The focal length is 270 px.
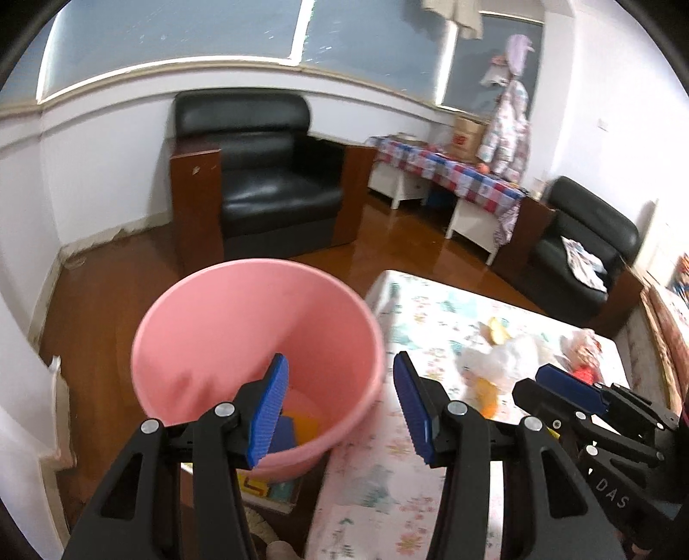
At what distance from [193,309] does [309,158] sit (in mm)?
1217

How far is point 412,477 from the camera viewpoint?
16.9 centimetres

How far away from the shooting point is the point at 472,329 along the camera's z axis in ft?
1.050

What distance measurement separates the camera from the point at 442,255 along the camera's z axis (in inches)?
61.78

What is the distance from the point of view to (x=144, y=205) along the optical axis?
1217 millimetres

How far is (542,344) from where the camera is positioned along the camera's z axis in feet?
0.848

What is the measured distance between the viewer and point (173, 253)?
3.754 ft

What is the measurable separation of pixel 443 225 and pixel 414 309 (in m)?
1.875

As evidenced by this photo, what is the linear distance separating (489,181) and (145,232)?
212.9 cm

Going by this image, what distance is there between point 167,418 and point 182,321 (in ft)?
0.374

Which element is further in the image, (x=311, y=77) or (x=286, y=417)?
(x=311, y=77)

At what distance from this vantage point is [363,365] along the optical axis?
0.239 m

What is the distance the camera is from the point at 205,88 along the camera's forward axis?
976 millimetres

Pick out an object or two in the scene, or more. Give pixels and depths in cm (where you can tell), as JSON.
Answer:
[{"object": "black armchair", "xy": [267, 185], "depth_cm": 103.5}, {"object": "checked cloth", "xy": [452, 172], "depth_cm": 152.2}, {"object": "pink bin", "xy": [241, 328], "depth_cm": 32.7}, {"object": "patterned table", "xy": [414, 448]}]

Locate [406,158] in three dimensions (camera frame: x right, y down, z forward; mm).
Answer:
(470, -990, 1751)

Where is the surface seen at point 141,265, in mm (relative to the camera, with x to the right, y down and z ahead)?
(-998, -134, 1033)

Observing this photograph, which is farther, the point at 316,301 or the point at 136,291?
the point at 136,291

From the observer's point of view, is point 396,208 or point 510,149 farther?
point 396,208
